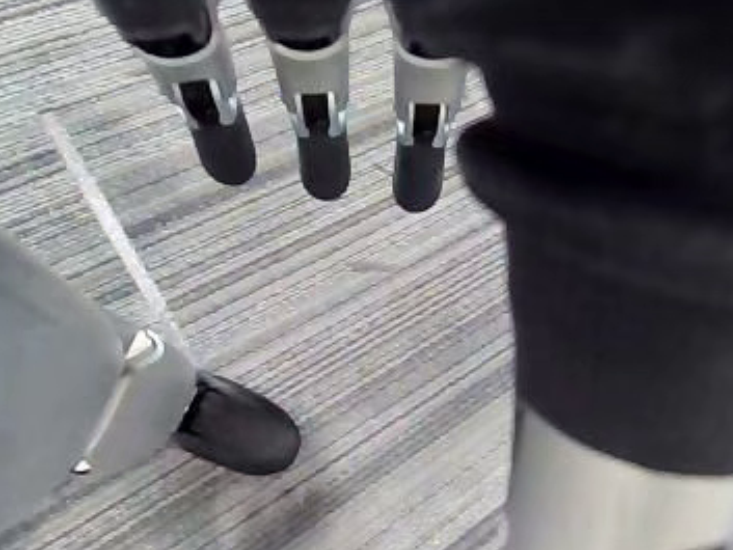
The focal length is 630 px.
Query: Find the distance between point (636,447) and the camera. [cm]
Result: 5.8 cm.
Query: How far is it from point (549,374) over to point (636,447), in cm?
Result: 1.1 cm.
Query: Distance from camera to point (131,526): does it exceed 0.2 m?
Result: Yes.
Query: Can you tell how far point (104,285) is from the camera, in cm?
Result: 53.8 cm.
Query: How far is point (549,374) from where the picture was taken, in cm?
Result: 6.2 cm.
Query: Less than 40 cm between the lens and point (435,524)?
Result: No.
